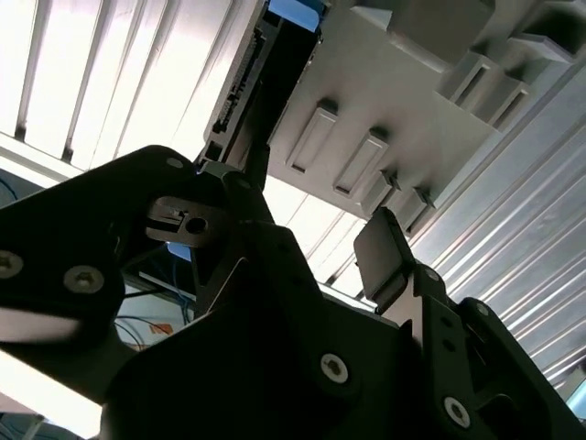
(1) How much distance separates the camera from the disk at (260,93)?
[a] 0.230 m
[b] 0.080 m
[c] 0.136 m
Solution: c
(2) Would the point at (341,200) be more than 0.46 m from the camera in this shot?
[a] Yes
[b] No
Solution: b
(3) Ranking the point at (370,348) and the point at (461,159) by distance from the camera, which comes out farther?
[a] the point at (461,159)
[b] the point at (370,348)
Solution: a
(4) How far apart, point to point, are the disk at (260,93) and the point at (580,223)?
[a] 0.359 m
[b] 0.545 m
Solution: a
